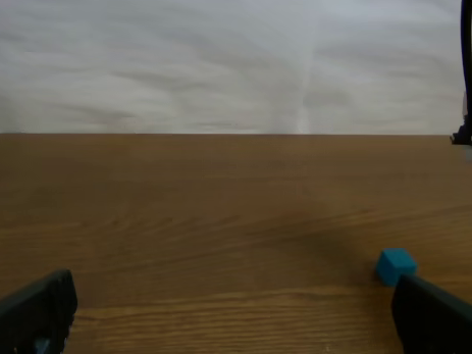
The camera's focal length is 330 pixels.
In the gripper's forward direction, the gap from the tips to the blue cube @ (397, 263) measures 19.6 cm.
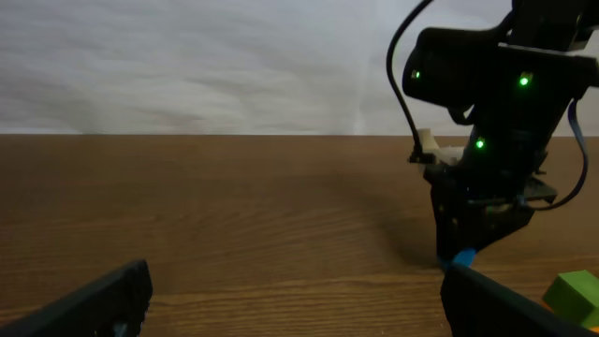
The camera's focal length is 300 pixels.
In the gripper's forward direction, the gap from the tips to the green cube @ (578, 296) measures 9.6 cm.
